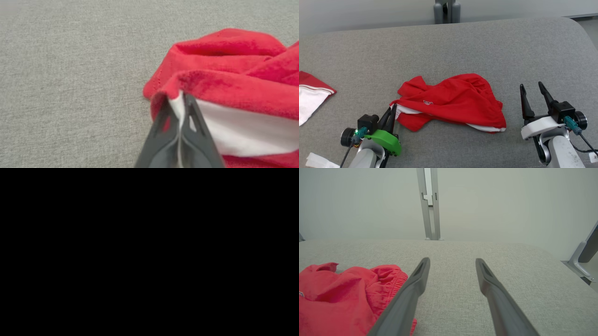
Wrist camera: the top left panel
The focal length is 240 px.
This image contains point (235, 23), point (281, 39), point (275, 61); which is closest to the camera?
point (275, 61)

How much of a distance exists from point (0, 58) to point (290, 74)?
234mm

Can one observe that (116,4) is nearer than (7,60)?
No

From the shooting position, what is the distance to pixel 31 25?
26.4cm

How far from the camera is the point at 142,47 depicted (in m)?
0.23

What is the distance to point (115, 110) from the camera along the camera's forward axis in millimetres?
176

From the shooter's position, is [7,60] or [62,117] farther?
[7,60]

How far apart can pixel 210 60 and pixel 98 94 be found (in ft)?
0.29

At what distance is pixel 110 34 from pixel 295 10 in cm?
23.8

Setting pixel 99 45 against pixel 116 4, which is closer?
pixel 99 45

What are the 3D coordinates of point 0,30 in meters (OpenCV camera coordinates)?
(-0.152, -0.055, 0.255)

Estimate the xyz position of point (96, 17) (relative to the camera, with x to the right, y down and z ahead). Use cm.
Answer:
(-5.9, -7.5, 27.4)

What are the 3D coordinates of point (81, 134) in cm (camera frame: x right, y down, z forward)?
(-4.5, 3.4, 16.3)

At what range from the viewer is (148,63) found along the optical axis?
21.2 centimetres

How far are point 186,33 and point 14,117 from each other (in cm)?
17.0

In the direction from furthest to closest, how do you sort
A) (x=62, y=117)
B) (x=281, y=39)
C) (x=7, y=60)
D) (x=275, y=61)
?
(x=281, y=39) → (x=7, y=60) → (x=62, y=117) → (x=275, y=61)

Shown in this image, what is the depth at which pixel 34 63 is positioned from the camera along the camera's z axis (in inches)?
8.45

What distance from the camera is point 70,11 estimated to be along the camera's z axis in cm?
28.8

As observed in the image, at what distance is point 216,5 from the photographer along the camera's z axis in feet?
0.98

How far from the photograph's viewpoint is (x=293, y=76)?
0.14m

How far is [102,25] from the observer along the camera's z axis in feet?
0.85

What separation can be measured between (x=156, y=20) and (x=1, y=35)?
15.9 cm

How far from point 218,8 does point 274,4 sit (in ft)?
0.27
